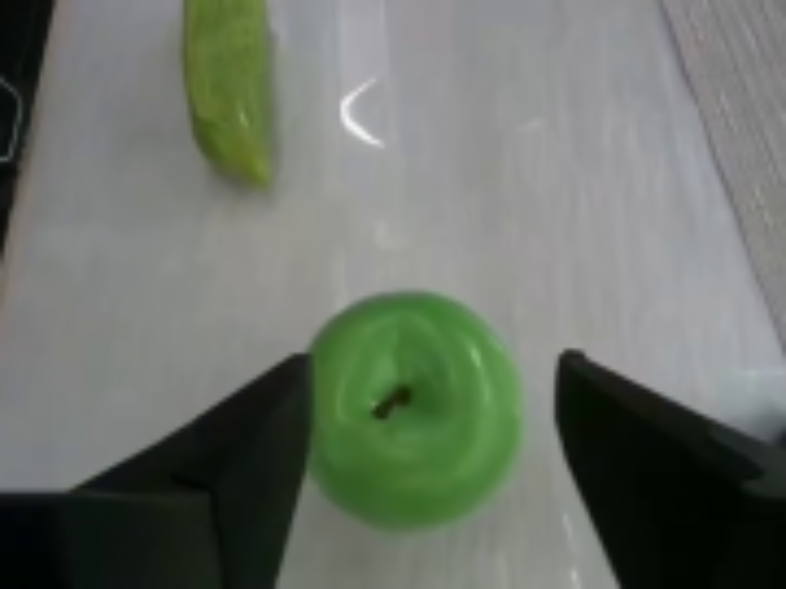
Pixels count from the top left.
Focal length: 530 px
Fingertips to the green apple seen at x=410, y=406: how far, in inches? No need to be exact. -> 2 inches
